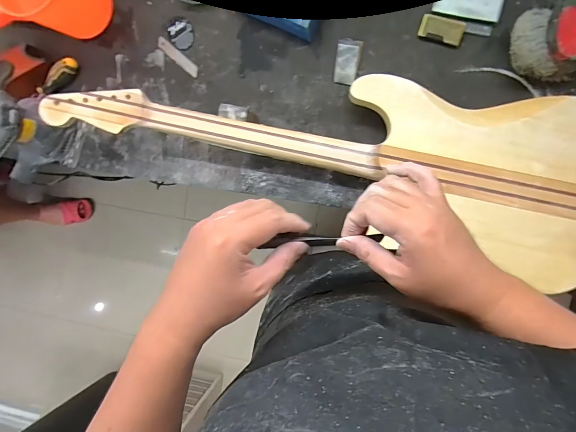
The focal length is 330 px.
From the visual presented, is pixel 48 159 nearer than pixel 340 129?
No

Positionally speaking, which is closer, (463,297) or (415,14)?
(463,297)

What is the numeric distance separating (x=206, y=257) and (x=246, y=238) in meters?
0.036

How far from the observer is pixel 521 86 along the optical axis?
53.4 centimetres

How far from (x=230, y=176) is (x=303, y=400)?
493 millimetres

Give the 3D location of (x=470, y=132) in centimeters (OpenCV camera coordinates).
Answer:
(29.7, -13.6, 50.7)

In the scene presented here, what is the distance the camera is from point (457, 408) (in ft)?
0.570

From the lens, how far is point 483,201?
504 millimetres

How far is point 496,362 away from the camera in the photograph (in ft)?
0.671

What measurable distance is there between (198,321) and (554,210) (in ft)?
1.792

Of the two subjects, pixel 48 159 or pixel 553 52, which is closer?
pixel 553 52

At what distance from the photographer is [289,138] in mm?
572

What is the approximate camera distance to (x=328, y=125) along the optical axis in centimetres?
60.3

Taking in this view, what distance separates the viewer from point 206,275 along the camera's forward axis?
27.3cm

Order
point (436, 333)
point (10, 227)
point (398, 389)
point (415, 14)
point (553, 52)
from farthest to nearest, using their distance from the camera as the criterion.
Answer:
point (10, 227)
point (415, 14)
point (553, 52)
point (436, 333)
point (398, 389)

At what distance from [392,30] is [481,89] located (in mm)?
188

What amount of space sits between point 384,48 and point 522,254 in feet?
1.394

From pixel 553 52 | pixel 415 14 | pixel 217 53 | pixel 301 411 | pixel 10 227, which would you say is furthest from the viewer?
pixel 10 227

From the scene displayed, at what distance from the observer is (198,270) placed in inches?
10.89

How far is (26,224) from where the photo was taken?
163.7cm

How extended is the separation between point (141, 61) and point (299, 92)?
32.8cm

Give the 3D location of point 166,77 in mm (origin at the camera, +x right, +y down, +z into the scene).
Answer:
(-238, -276, 668)

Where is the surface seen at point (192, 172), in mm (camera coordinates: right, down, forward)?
(-188, -87, 670)
